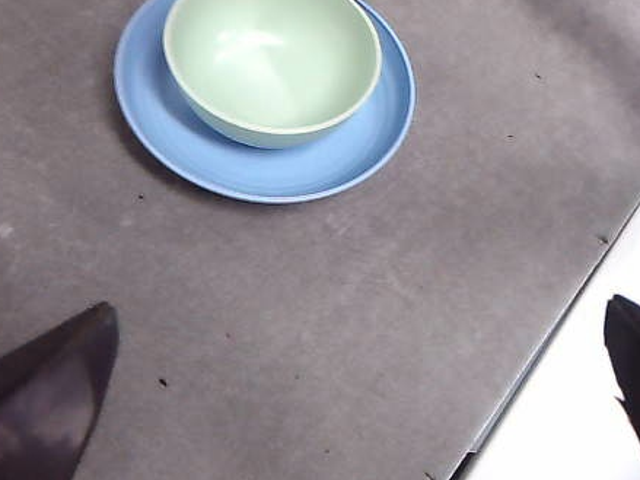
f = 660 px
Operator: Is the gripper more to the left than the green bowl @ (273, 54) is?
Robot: no
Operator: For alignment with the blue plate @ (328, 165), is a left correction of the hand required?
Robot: yes
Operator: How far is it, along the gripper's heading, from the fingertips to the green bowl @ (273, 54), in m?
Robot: 0.397
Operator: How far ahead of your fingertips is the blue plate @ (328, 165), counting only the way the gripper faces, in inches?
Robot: 13.0
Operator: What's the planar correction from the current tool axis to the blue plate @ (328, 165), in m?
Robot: left: 0.026, down: 0.097
